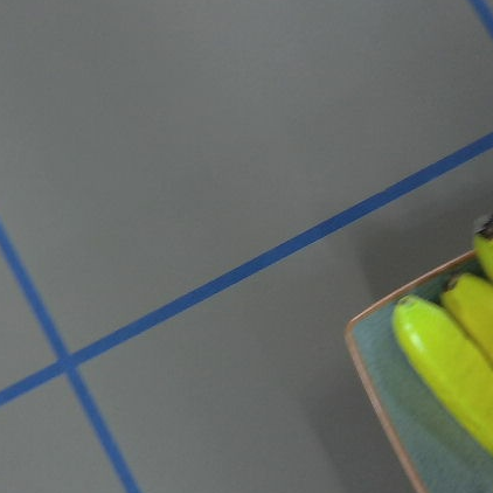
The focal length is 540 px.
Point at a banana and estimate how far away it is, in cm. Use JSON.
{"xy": [449, 362], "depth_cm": 31.7}
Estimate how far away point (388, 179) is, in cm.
40.3
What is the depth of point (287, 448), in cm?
40.0
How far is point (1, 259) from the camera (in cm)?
41.6
